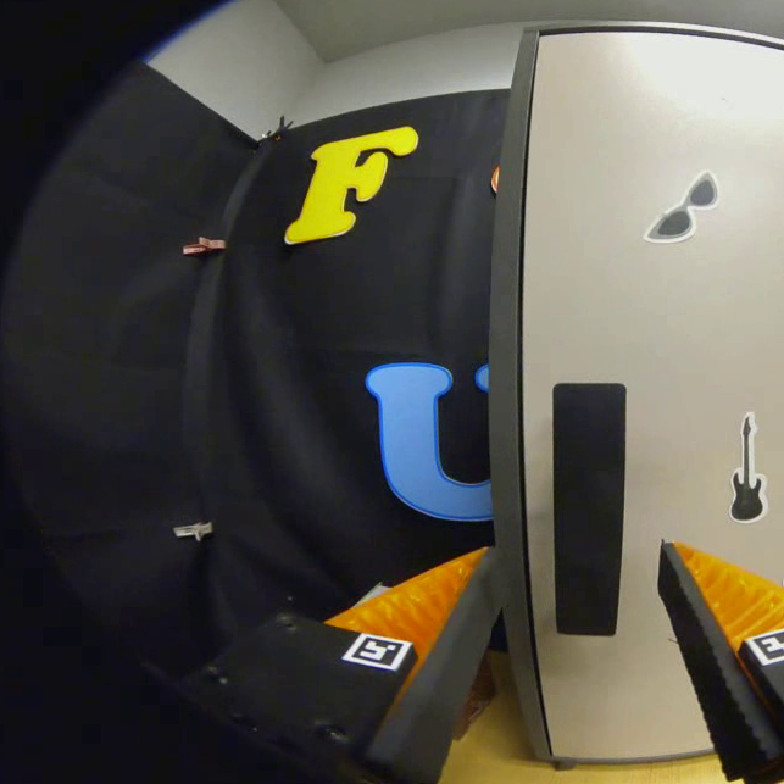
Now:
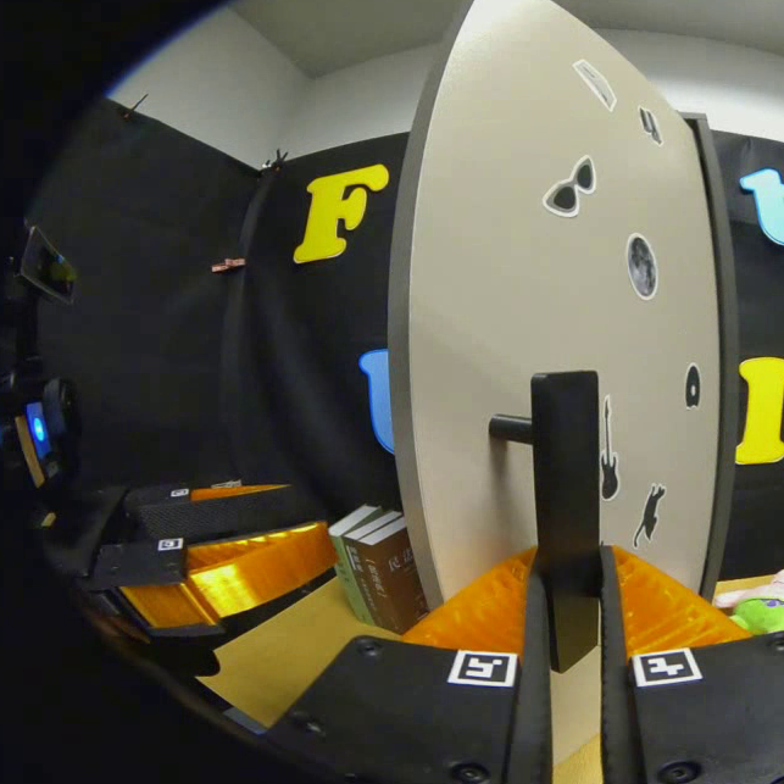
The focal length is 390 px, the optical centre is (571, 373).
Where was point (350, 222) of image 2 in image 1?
[363, 192]
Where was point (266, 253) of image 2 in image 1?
[252, 234]
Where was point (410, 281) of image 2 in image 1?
moved
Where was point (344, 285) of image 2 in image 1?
[346, 268]
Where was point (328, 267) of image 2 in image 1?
[331, 252]
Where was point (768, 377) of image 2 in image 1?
out of view
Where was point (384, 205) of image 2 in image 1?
[410, 174]
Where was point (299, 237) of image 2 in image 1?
[295, 212]
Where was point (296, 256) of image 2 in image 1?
[289, 236]
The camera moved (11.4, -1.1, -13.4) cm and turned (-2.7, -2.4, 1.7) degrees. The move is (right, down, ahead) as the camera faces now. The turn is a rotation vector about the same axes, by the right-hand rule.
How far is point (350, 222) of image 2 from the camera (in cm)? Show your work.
In image 1: (363, 192)
Lens distortion: too large to triangulate
Depth: about 72.0 cm
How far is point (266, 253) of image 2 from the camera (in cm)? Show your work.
In image 1: (252, 234)
Lens distortion: too large to triangulate
Depth: about 72.7 cm
